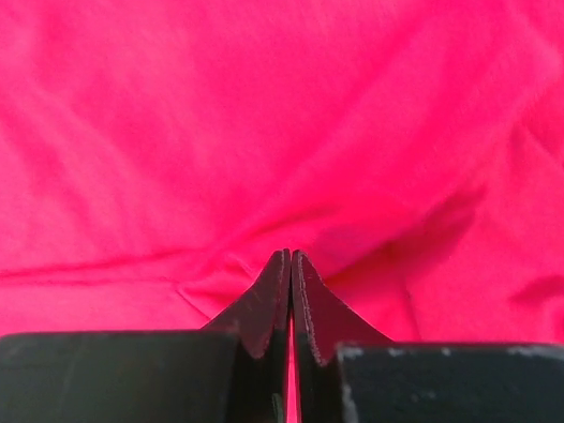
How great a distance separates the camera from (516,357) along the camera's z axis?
0.032 metres

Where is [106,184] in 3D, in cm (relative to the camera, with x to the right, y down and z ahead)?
(-8.3, -1.3, 20.1)

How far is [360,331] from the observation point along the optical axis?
0.081 meters

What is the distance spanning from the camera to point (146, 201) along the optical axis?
199 millimetres

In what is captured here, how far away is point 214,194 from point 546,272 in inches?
5.54

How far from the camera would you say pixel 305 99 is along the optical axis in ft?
0.562

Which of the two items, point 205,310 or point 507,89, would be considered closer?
point 507,89

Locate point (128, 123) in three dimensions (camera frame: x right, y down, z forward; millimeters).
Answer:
(-68, -39, 189)

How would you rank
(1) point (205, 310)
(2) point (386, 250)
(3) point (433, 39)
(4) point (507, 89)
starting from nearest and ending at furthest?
(4) point (507, 89) < (3) point (433, 39) < (2) point (386, 250) < (1) point (205, 310)

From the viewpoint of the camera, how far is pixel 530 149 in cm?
14.8

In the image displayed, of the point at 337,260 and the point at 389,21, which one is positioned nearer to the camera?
the point at 389,21

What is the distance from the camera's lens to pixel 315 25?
0.162 meters

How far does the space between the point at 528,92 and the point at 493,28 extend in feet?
0.080

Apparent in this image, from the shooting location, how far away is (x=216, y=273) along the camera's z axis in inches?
7.68

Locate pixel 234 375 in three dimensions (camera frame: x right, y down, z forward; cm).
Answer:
(-0.4, 1.4, 3.7)

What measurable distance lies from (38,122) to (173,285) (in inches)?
3.87

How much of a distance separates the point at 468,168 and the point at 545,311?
6.9 centimetres

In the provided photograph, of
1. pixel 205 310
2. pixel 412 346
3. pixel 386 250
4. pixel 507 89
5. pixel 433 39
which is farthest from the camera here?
pixel 205 310

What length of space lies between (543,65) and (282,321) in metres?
0.104

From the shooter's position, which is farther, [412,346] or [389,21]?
[389,21]

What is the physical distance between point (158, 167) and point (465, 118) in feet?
0.425

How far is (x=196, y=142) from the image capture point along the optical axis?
0.608 feet

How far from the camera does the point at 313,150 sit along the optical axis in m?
0.174
